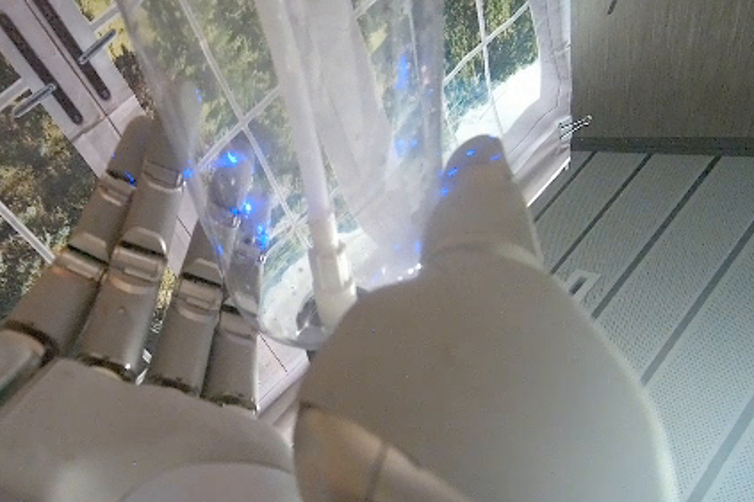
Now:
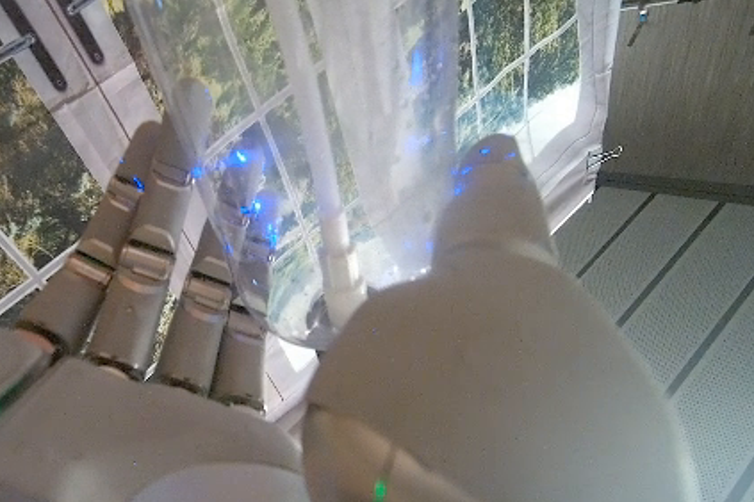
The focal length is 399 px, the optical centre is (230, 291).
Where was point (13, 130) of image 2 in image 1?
[43, 159]
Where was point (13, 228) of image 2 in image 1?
[48, 238]
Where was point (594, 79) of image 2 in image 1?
[554, 56]
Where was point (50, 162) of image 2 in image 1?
[74, 182]
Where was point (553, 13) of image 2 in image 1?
[504, 3]
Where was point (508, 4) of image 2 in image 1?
[460, 1]
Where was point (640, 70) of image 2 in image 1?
[623, 35]
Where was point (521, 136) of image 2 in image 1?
[488, 116]
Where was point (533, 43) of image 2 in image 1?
[489, 32]
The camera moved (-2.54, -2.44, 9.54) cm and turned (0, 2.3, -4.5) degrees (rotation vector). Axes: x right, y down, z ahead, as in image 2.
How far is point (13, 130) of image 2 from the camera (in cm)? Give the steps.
Match in image 1: (43, 159)
Lens distortion: small, but non-square pixels can throw off triangulation
Depth ≈ 40.7 cm
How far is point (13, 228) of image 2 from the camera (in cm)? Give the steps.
Match in image 1: (48, 238)
Lens distortion: small
With the camera's turn undone = (48, 238) rotated by (0, -2.3, 4.5) degrees = (33, 222)
Parallax in x = 33 - 13 = 20 px
Pixels from centre = 33 - 230 = -197 px
Depth = (focal length · move right - pixels from centre · move ahead) / parallax = (399 · (-2.54) - (-197) · 9.54) / 20 = (-1013.46 - (-1879.38)) / 20 = 865.92 / 20 = 43.3 cm
